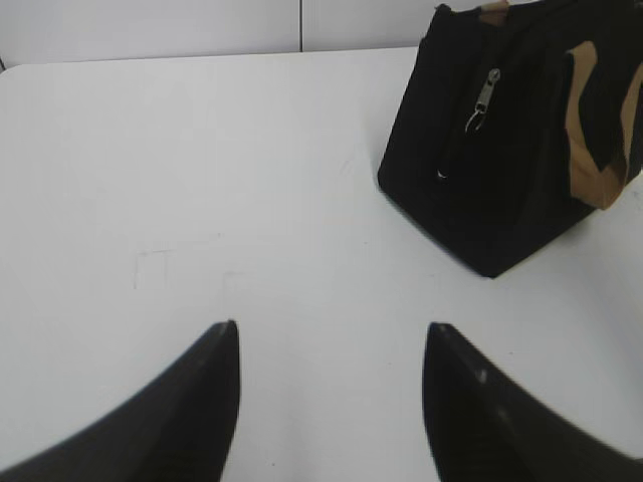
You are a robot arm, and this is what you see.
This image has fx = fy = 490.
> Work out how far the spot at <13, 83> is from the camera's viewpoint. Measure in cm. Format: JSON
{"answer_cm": 64.6}
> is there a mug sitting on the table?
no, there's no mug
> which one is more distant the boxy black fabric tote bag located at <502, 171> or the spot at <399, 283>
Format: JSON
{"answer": "spot at <399, 283>"}
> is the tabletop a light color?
yes, it's white
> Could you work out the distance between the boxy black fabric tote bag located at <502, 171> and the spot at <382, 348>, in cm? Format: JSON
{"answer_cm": 16.3}
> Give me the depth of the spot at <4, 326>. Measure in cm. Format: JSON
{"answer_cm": 40.2}
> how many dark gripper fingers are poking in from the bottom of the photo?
there are two gripper fingers.
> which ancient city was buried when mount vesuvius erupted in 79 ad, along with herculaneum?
pompeii
